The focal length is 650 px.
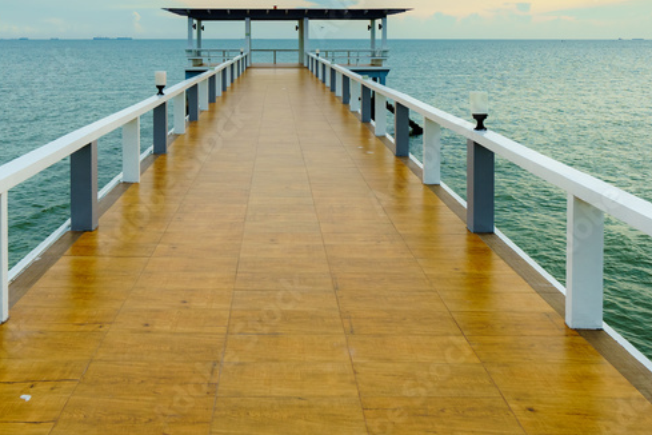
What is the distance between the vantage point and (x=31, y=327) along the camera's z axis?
11.6 feet

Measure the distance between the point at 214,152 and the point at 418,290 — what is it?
5664 millimetres

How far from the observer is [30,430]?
2.58m

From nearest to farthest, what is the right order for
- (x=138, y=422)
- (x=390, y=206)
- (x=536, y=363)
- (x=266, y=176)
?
(x=138, y=422)
(x=536, y=363)
(x=390, y=206)
(x=266, y=176)

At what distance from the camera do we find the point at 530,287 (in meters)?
4.32

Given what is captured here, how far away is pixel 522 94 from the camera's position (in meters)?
49.3

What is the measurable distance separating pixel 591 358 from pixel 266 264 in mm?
2229

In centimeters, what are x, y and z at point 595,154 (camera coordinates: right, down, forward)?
(953, -230, 2357)

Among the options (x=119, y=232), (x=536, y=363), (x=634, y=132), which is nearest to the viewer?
(x=536, y=363)

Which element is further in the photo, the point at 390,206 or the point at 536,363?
the point at 390,206

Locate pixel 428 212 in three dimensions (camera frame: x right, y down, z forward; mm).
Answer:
(949, -56, 6154)

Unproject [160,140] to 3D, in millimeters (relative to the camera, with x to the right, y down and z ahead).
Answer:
(-2300, -1074, 8899)

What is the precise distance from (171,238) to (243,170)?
2937mm

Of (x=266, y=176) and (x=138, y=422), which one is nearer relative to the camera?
(x=138, y=422)

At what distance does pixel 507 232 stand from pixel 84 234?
9.76 metres

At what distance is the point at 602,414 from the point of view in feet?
9.34

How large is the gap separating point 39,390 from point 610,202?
2695mm

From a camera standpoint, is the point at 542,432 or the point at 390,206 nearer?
the point at 542,432

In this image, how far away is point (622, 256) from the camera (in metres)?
11.9

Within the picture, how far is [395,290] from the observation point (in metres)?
4.25

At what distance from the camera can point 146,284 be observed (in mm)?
4242

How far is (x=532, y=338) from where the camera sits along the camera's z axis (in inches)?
141

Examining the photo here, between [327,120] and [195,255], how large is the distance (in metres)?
8.44
